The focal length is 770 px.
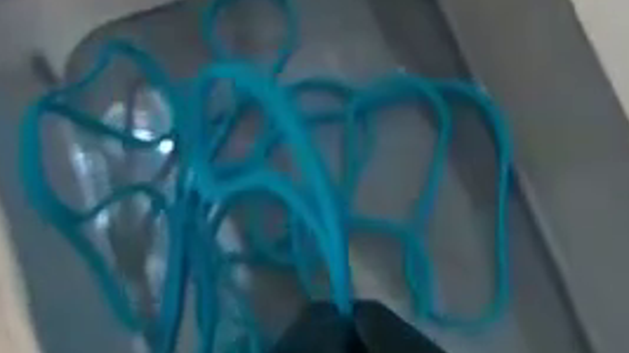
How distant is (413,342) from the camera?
0.293 ft

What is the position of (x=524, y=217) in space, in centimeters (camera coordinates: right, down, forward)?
(6.1, 1.2, 22.7)

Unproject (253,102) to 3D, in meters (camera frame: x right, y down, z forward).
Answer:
(-0.018, -0.022, 0.227)

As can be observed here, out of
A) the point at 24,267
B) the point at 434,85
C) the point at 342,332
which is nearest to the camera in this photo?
the point at 342,332

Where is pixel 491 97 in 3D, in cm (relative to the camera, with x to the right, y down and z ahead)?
(5.3, -2.4, 23.6)

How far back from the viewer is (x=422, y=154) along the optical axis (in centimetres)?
22.9

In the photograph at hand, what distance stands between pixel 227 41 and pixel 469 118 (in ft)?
0.253

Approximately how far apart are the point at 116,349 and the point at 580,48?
0.169m

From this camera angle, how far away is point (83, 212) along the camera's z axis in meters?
0.217

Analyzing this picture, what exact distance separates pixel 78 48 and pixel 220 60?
0.143ft

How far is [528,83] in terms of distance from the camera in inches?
9.43

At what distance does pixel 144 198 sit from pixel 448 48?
4.08 inches

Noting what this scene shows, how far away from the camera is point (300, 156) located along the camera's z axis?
223 mm

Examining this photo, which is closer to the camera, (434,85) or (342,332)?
(342,332)

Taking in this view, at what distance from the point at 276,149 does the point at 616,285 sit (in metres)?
0.106

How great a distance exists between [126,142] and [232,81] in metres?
0.036

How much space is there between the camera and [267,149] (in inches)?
8.82

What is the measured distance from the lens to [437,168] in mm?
227

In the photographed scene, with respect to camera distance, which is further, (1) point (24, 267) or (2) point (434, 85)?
(2) point (434, 85)

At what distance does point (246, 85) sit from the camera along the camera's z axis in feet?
0.743

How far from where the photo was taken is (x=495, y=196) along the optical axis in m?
0.228

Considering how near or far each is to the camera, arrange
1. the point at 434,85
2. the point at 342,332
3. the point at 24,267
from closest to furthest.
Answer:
1. the point at 342,332
2. the point at 24,267
3. the point at 434,85
